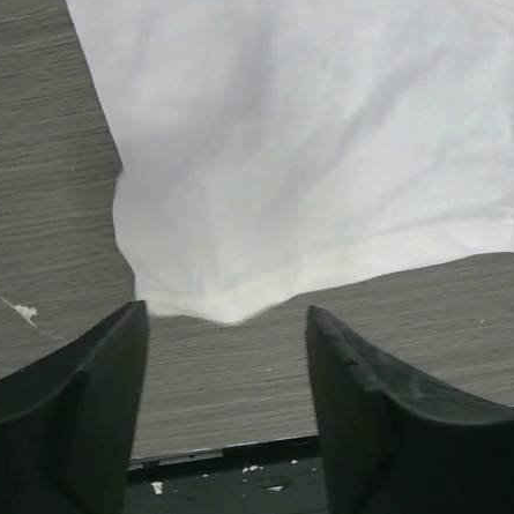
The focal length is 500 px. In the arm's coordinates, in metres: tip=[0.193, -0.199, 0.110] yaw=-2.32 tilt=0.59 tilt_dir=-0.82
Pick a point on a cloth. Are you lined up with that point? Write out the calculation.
Cloth: pixel (333, 109)
Spot straight below the gripper: (216, 237)
Gap right in the image ≈ 0.052 m
Gap up in the image ≈ 0.060 m
Image right, in the arm's axes = (cos(yaw), sin(yaw)) = (cos(-2.32), sin(-2.32)) = (-0.681, -0.732)
Image up, in the arm's axes = (-sin(yaw), cos(yaw)) = (0.732, -0.681)
Move = gap right × image right + gap up × image up = 0.052 × (-0.681, -0.732) + 0.060 × (0.732, -0.681) = (0.009, -0.079) m
Target = tip + move = (0.193, -0.199) + (0.009, -0.079) = (0.202, -0.278) m
Distance to move = √(0.009² + (-0.079)²) = 0.080 m
Lined up (within 0.02 m)? 0.080 ≥ 0.02, so no
